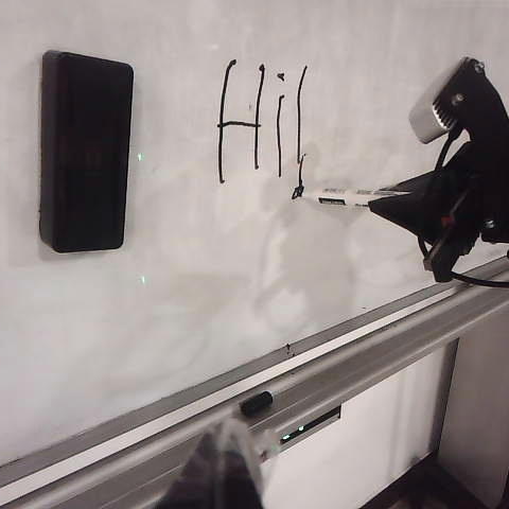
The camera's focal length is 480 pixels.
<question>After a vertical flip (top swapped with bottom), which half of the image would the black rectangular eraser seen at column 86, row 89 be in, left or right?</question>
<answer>left</answer>
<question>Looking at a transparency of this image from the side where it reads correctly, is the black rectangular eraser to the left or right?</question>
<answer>left</answer>
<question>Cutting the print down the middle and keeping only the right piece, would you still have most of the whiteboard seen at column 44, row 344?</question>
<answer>no</answer>
